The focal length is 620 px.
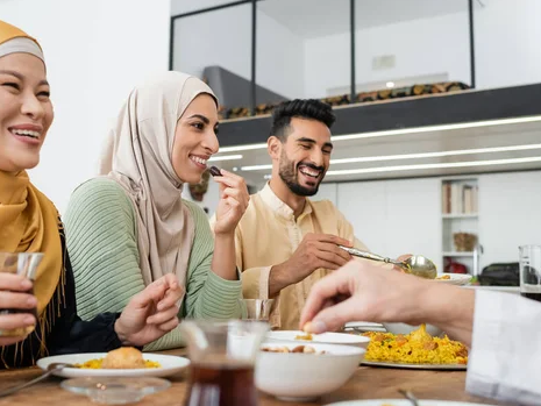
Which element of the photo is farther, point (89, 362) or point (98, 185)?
point (98, 185)

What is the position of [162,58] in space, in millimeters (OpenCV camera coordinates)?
(-1185, -1580, 6675)

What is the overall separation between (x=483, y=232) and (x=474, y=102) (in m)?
2.64

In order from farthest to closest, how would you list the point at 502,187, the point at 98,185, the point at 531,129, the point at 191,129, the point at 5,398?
the point at 502,187 → the point at 531,129 → the point at 191,129 → the point at 98,185 → the point at 5,398

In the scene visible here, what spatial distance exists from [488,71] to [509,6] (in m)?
0.86

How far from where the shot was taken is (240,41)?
7783mm

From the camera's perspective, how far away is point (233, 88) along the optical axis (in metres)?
6.95

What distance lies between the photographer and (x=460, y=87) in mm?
5112

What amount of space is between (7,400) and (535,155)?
6.17 m

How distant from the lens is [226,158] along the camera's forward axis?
6.59 m

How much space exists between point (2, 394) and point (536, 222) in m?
6.86

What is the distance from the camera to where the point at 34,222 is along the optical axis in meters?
1.38

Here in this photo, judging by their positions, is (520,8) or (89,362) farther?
(520,8)

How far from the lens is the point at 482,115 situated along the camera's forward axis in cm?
491

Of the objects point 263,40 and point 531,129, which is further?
point 263,40

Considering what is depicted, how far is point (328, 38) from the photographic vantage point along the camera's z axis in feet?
29.9

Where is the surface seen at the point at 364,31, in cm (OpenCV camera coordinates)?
(133, -243, 877)

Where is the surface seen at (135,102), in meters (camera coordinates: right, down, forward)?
(-0.46, -0.34, 2.07)

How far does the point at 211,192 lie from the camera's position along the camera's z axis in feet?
23.3

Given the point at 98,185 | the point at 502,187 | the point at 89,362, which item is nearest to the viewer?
the point at 89,362

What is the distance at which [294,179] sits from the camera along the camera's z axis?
3.09 meters

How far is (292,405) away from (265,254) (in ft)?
6.72

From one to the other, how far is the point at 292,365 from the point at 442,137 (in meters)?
4.87
